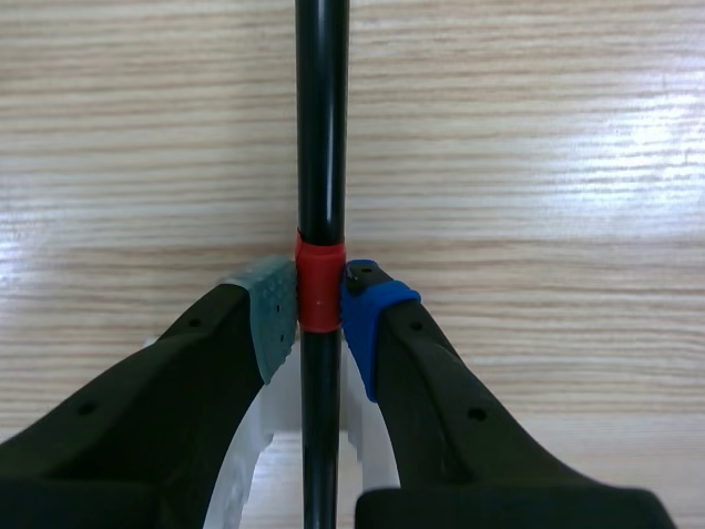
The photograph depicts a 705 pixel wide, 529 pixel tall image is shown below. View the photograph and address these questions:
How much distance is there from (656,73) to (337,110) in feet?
0.31

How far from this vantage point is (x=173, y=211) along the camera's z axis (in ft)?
0.46

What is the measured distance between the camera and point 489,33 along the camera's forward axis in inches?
4.56

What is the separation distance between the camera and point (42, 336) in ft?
0.54

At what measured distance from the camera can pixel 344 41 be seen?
91mm

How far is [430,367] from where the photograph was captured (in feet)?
0.24

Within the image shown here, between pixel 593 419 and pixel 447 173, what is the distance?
0.13 meters

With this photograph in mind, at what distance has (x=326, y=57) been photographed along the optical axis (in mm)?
90

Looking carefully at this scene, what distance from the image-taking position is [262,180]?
0.445 feet

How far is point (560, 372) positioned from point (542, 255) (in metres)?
0.06

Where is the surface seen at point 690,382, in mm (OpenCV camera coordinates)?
(138, 48, 173)

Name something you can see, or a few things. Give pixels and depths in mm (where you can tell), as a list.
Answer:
- black charging rod (323,131): 96 mm
- white stand (254,453)

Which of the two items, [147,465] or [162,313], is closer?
[147,465]

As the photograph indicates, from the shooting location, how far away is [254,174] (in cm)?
13.5

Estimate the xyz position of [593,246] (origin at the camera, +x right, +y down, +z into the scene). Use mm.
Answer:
(82, -6, 145)

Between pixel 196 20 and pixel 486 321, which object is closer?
pixel 196 20

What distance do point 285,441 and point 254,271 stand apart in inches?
4.49

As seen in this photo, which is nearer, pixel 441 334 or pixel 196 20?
pixel 441 334
